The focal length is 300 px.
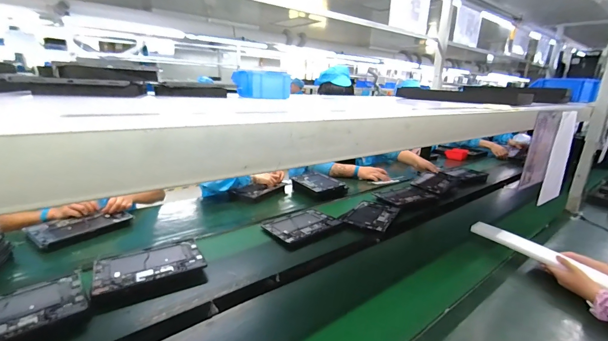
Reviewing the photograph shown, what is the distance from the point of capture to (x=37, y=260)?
862 mm

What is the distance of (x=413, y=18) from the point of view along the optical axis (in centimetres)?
140.1

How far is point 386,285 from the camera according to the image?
774 millimetres

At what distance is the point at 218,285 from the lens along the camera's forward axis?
30.42 inches

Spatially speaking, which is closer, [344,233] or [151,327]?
[151,327]

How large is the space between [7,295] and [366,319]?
2.632ft

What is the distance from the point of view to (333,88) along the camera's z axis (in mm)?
1693

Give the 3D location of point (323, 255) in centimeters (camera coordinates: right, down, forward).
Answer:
(5.9, 25.4, 91.0)

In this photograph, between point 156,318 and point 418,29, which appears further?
point 418,29

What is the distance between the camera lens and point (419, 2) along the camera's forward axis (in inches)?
55.75

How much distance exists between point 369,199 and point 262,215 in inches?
19.11

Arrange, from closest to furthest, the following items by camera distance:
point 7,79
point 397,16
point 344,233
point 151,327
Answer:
point 7,79
point 151,327
point 344,233
point 397,16

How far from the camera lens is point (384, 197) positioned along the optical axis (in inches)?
54.04

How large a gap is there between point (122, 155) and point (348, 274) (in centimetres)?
69.9

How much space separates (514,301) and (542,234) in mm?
498

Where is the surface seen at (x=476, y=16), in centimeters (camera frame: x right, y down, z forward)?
(97.8, -87.7, 172.3)

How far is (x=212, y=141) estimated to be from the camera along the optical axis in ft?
0.838

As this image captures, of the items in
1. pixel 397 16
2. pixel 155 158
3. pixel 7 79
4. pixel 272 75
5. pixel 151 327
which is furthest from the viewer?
pixel 397 16

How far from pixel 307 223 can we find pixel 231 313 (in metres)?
0.471

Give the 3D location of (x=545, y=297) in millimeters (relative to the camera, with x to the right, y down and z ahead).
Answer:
(609, 321, 768)

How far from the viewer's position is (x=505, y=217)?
122.1 cm

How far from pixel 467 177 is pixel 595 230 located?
59.7 centimetres

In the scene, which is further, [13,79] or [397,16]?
[397,16]
